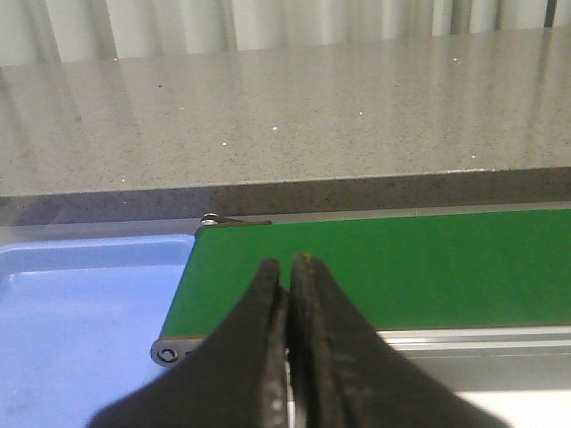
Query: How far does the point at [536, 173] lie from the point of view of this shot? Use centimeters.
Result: The point at [536, 173] sits about 50.0 cm away.
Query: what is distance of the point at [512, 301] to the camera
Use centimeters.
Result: Maybe 37.4 cm.
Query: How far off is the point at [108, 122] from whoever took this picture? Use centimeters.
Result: 74.3 cm.
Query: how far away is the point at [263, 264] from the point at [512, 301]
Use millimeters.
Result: I'd say 317 mm.
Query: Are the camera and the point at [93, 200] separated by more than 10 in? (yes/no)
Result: yes
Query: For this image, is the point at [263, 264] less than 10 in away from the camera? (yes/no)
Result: yes
